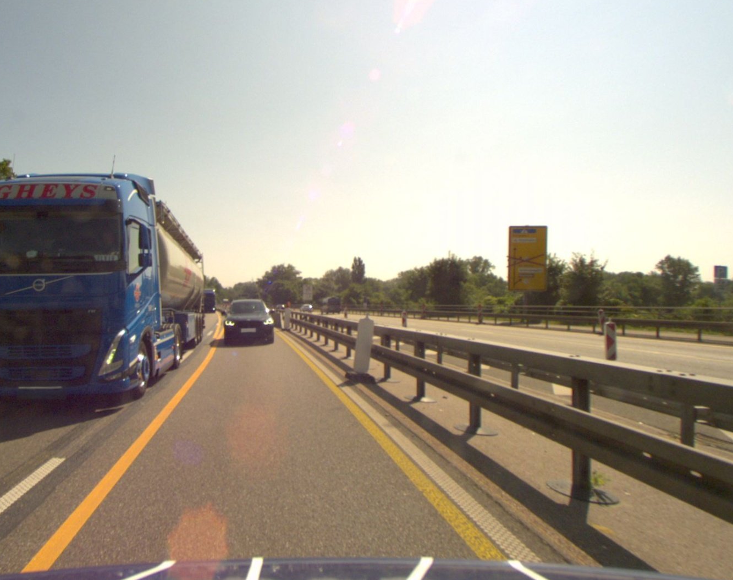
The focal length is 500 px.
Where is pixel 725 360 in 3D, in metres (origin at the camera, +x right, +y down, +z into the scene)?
(9.72, 2.05, 16.64)

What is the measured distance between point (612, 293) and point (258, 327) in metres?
29.2

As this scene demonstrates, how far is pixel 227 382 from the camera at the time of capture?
10128 mm

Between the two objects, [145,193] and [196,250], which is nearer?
[145,193]

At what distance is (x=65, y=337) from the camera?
6231 mm

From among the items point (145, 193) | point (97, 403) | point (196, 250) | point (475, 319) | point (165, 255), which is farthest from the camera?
point (475, 319)

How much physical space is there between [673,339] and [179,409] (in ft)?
70.2

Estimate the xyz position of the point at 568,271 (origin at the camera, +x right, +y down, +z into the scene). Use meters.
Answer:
(13.53, -1.26, 39.59)

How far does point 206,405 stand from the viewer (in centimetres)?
778

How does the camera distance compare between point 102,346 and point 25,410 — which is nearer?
point 102,346

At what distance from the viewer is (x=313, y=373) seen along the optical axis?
35.2 feet

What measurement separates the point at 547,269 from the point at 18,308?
41.5 metres

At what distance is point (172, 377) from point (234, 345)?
26.4ft

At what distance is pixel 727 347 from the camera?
20.3 meters

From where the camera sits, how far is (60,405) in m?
7.51

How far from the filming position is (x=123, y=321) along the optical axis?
6.64 metres

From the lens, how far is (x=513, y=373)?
5204mm

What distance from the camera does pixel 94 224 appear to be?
22.0 ft

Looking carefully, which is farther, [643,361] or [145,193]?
[643,361]

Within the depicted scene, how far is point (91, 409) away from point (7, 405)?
52.8 inches

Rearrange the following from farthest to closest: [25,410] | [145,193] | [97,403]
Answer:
[145,193] → [97,403] → [25,410]

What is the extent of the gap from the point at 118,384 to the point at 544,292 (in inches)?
1699

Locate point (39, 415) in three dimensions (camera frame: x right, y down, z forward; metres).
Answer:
(-5.09, 1.94, 6.82)
